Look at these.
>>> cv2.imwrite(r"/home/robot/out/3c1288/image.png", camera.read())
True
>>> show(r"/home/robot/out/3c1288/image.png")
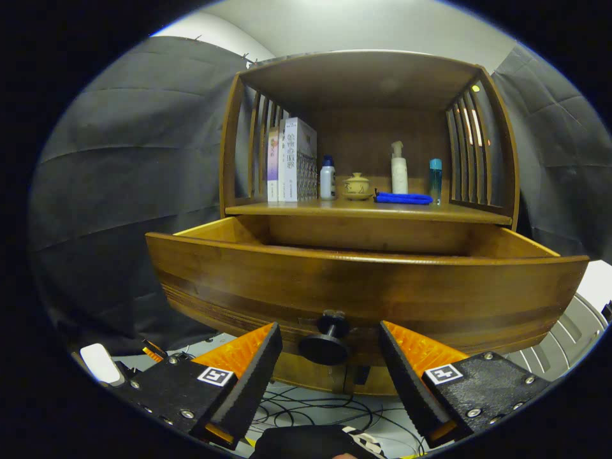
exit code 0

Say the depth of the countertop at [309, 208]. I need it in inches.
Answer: 13.4 inches
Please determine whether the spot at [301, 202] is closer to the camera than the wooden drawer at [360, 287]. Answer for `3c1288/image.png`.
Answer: No
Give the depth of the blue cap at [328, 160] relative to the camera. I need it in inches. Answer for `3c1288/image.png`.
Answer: 20.8 inches
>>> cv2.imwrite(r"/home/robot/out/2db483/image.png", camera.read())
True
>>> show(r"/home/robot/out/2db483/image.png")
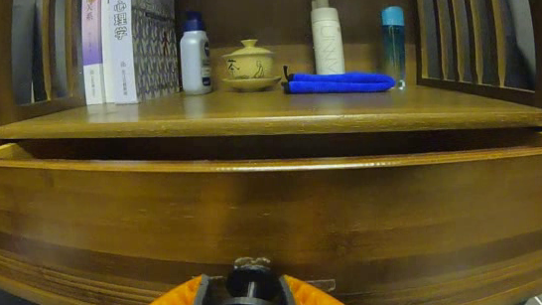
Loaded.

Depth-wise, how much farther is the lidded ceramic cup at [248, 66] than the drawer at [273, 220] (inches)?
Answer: 11.1 inches
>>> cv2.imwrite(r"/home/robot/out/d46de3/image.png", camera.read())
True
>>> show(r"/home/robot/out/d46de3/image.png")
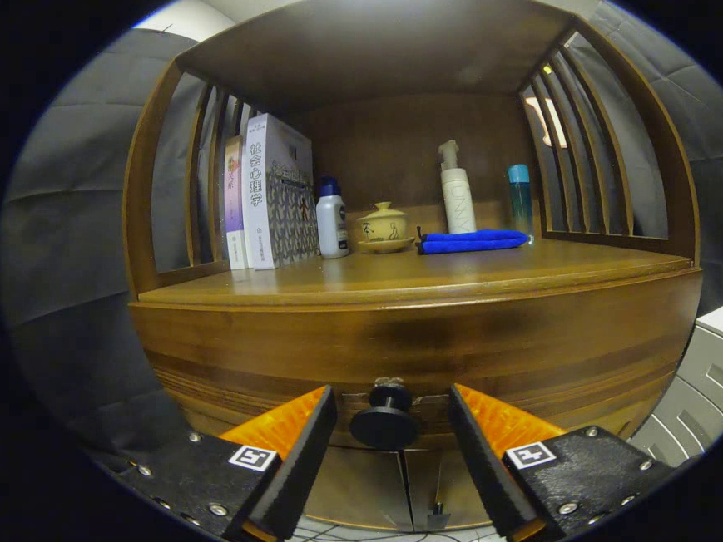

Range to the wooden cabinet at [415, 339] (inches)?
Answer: 6.0 inches
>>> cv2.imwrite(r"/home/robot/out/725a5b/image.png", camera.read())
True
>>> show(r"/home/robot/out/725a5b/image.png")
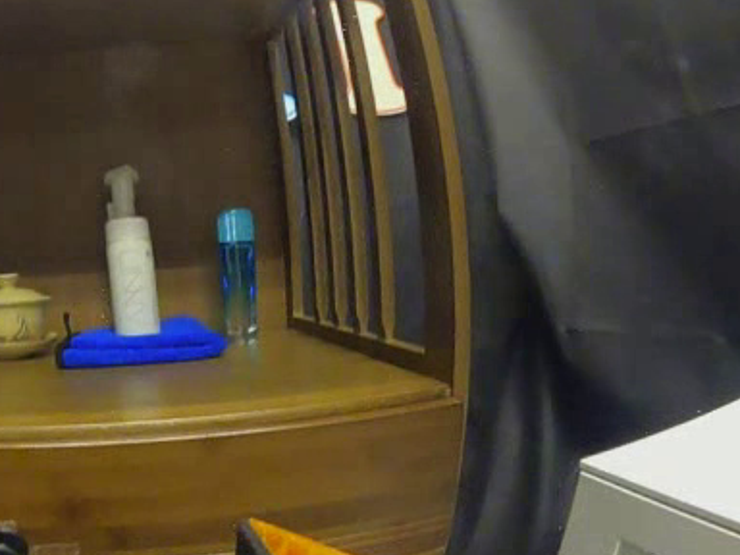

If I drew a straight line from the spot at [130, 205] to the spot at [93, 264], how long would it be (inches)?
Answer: 3.7 inches
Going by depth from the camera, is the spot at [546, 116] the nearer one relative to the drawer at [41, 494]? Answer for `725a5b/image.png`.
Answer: No
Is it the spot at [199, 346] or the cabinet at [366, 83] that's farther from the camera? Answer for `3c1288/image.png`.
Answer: The spot at [199, 346]
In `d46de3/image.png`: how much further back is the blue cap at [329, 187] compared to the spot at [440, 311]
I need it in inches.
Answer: 9.2 inches
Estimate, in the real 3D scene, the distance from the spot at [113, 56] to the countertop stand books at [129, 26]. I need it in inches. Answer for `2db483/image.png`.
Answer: 1.8 inches
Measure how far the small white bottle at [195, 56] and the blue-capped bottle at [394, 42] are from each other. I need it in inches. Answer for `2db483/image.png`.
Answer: 11.5 inches
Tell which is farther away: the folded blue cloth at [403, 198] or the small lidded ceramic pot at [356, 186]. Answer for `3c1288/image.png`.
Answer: The small lidded ceramic pot
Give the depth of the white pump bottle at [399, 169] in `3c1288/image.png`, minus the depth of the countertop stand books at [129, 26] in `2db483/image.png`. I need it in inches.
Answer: 6.5 inches
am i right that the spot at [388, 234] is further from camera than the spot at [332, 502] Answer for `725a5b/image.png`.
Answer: Yes
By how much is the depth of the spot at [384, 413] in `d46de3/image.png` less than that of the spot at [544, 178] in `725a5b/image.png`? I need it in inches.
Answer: 42.3 inches
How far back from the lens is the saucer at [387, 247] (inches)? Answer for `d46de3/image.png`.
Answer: 14.9 inches
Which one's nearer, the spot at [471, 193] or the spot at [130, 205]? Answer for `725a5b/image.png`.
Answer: The spot at [130, 205]
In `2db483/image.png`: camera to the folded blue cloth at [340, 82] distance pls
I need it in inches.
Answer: 15.2 inches
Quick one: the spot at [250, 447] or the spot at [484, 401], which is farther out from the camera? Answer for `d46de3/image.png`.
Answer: The spot at [484, 401]
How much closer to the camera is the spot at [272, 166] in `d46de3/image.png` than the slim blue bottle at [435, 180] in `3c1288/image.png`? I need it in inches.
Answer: 5.4 inches
